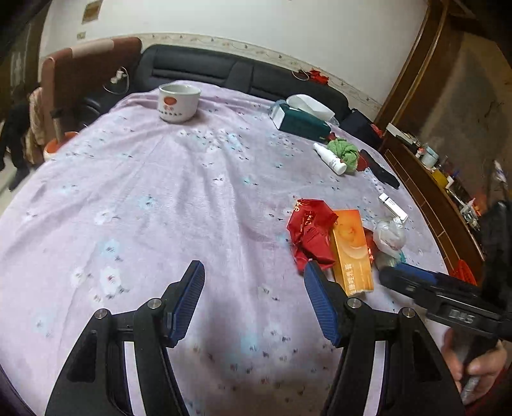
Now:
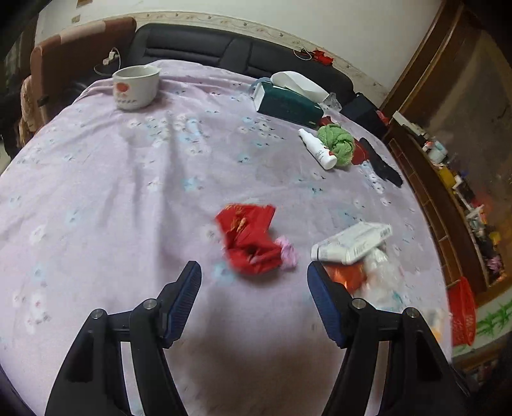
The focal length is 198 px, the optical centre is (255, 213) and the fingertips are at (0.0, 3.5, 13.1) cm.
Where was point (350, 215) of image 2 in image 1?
[362, 208]
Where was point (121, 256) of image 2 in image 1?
[207, 232]
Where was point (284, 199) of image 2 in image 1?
[314, 194]
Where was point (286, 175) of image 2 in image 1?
[311, 178]
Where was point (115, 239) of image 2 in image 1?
[196, 219]
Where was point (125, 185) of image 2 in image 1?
[194, 179]
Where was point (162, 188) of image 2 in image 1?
[230, 182]
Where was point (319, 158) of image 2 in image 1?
[333, 166]
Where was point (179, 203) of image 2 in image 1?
[244, 193]
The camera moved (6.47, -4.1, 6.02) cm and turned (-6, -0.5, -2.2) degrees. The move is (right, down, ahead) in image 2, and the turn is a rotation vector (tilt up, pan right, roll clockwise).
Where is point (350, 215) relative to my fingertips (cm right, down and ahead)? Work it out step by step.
In image 1: (362, 208)
Lens distortion: significant, but it mostly cancels in the depth
With the camera's turn undone = (362, 208) rotated by (6, 0.5, 2.2) degrees = (366, 191)
Parallax in y = 191 − 215 = -24 px
Pixels from centre = 191 − 213 = -22 px
Depth = (focal length × move down − pixels from centre × move ahead) ÷ parallax = (198 × (-4.1) − (-22) × 6.02) ÷ (-24) = (-811.8 − (-132.44)) ÷ (-24) = -679.36 ÷ (-24) = 28.3 cm
Right of the camera ≈ 15.0 cm
Down from the camera ≈ 0.4 cm
Offset = (right, down, depth) − fingertips = (15.0, 0.4, 28.3) − (0.0, 3.5, 13.1) = (15.0, -3.1, 15.2) cm
If I closed now, would that point be between the fingertips? no
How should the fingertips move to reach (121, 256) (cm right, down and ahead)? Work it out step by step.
In image 1: (207, 232)
Lens distortion: too large to triangulate
Depth by eye ≈ 13.7 cm
Right of the camera ≈ -11.4 cm
Down from the camera ≈ 3.7 cm
Offset = (right, down, depth) − fingertips = (-11.4, 3.7, 13.7) − (0.0, 3.5, 13.1) = (-11.4, 0.2, 0.6) cm
If I closed now, would that point be between the fingertips? no
